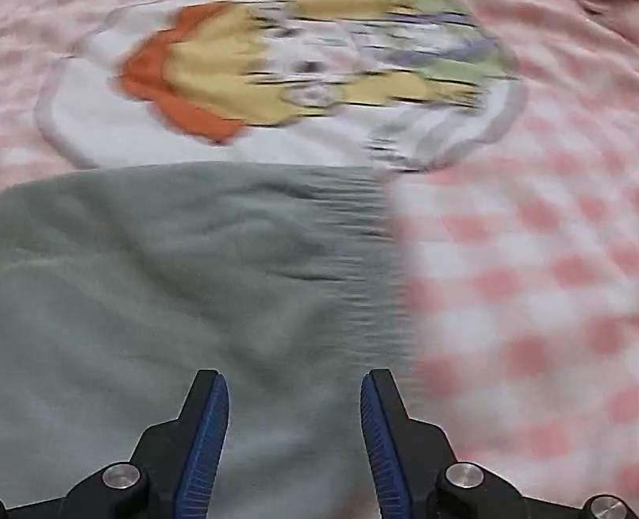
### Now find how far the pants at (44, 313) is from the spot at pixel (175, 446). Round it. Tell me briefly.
14 centimeters

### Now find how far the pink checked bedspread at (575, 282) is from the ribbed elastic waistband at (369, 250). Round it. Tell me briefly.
9 centimeters

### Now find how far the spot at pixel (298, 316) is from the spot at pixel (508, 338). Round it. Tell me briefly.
8 centimeters

